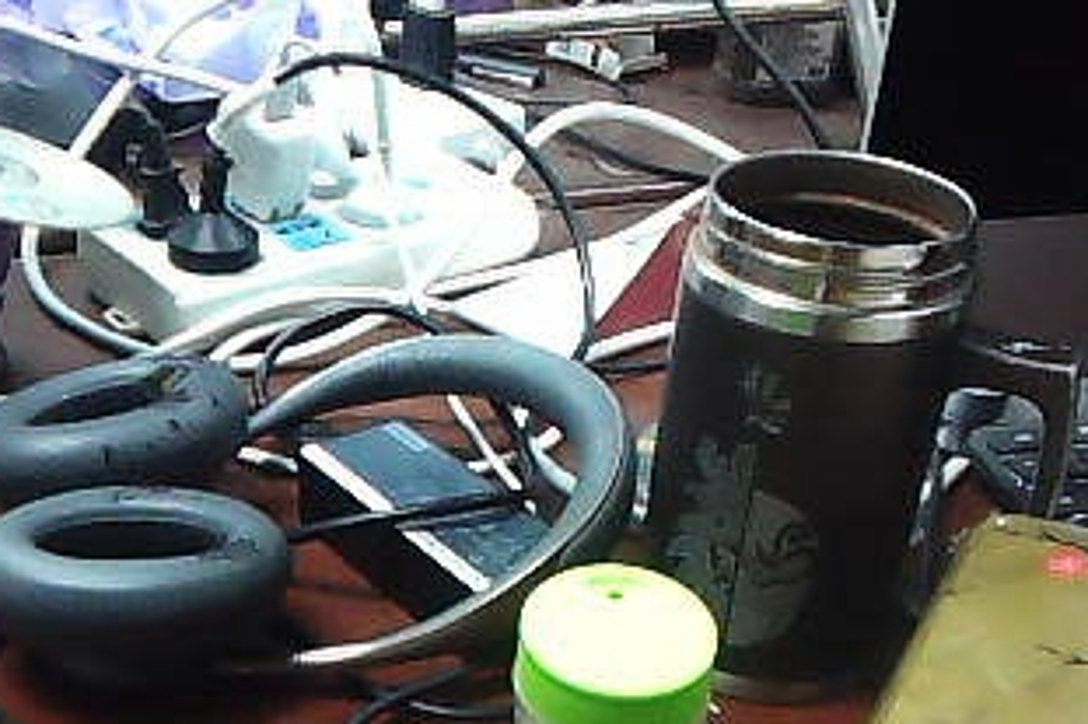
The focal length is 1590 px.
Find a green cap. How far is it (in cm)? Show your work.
Pixel: (617, 641)
Opposite edges: (517, 638), (711, 668)
Apparent span = sqrt((711 - 517)^2 + (668 - 638)^2) = 196 px
Real span ≈ 4.8 cm
Distance from the camera = focal length * real span / apparent span = 1590 * 4.8 / 196 = 38.9 cm
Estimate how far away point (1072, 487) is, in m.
0.592
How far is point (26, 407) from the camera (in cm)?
55.8
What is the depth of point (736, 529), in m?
0.481
